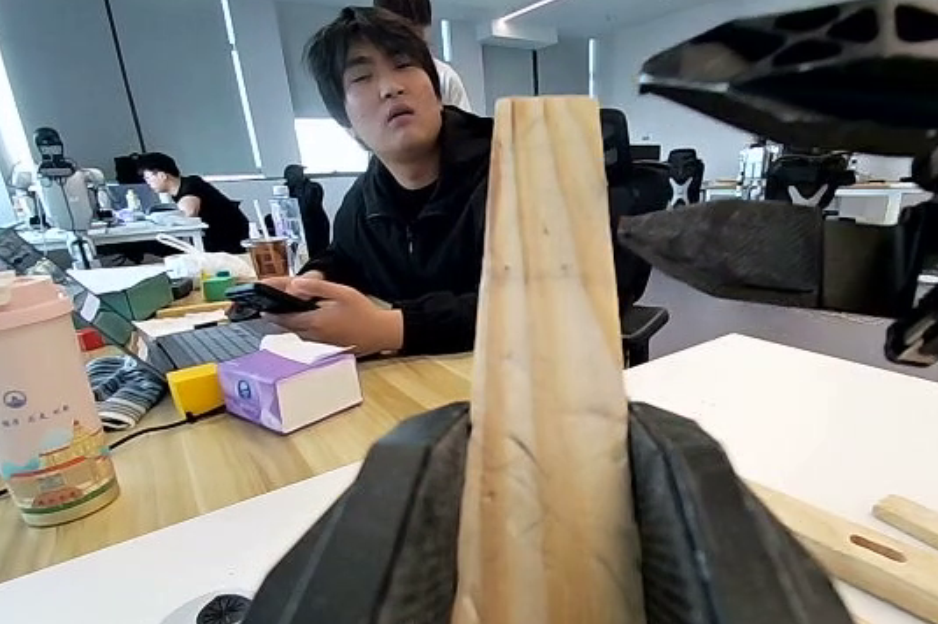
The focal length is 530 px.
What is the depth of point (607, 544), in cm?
7.8
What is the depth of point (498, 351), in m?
0.10
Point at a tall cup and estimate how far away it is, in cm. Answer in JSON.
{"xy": [21, 379], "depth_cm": 38.1}
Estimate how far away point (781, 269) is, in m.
0.15
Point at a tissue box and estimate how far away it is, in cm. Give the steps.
Location: (276, 391)
Edge pixels: (223, 390), (360, 390)
Span in pixels = 360 - 223 = 137 px
Physical span: about 14.6 cm
Depth = focal length * physical span / span in pixels = 530 * 14.6 / 137 = 56.5 cm
